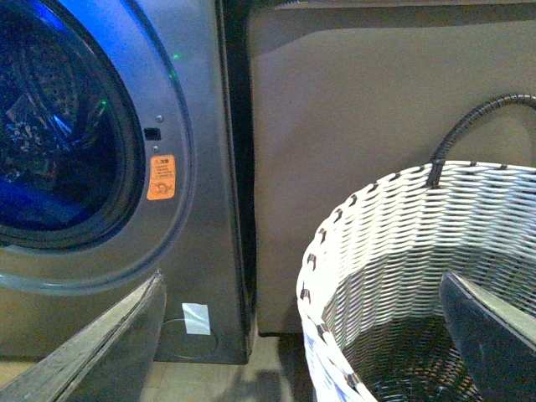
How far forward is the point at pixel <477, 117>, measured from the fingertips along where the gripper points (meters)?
around 0.275 m
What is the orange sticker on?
The orange sticker is on the front of the grey machine, next to its round door.
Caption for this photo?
A gripper's view of a black and white woven basket beside a front-loading laundry machine with a round door.
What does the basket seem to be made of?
It seems to be made of thick woven cord or rope in white and black.
